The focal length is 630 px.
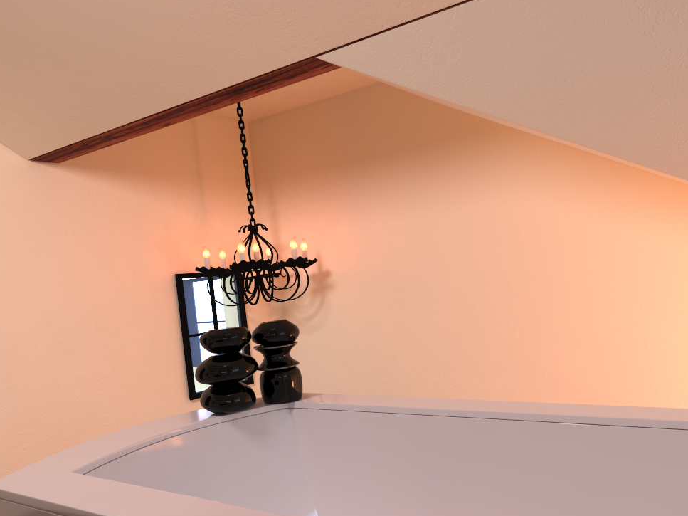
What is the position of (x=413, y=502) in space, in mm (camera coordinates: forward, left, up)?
(1376, -154, -540)

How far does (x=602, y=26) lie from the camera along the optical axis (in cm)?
140

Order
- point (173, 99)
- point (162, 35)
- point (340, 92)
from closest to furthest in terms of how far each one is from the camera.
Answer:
point (162, 35) < point (173, 99) < point (340, 92)

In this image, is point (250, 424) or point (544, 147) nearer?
point (250, 424)

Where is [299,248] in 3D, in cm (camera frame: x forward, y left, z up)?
(351, 25, 5)

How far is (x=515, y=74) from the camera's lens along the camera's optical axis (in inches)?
60.9

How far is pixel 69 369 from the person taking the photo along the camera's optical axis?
2.63 metres

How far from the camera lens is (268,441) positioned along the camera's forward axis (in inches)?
59.8

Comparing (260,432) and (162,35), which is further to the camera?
(162,35)

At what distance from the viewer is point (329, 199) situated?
339 cm

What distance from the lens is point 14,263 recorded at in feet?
8.20

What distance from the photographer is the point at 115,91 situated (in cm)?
206

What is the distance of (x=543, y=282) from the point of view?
2734 millimetres

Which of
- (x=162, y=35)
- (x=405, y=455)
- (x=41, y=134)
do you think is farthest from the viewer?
(x=41, y=134)

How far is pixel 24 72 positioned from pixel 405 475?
1751 millimetres

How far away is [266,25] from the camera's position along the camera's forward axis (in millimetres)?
1686

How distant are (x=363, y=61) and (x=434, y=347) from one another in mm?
1708

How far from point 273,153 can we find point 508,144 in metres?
1.38

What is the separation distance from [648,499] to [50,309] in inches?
91.0

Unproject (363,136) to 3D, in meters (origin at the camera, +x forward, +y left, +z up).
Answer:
(3.26, -0.10, 0.62)

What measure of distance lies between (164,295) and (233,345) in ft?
5.63

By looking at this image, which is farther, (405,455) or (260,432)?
(260,432)

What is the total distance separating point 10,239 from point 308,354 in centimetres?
164
